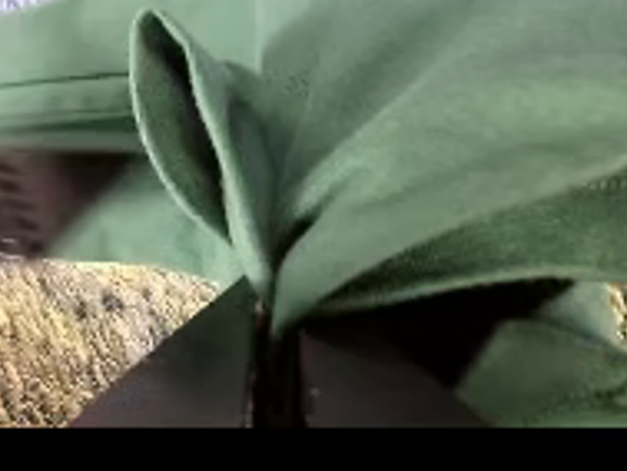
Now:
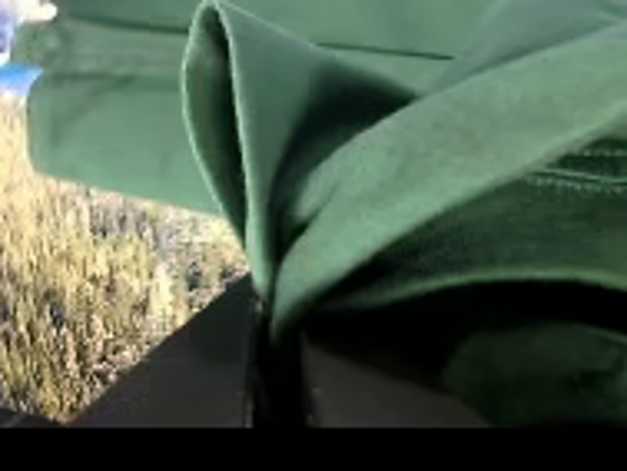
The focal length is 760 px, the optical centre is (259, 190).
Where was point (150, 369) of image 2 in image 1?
on the gripper
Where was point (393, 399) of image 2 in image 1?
on the gripper
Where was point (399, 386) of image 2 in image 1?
on the gripper
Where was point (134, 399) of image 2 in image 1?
on the gripper
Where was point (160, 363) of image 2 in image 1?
on the gripper
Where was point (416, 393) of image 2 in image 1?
on the gripper
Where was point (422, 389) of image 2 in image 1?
on the gripper
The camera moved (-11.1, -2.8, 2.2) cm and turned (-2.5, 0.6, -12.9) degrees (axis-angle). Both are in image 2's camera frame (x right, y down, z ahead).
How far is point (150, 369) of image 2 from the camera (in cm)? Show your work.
Match in image 1: it moves with the camera, so can't triangulate
Depth ≈ 14.0 cm
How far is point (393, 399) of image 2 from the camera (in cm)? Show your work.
Match in image 1: it moves with the camera, so can't triangulate
Depth ≈ 13.0 cm
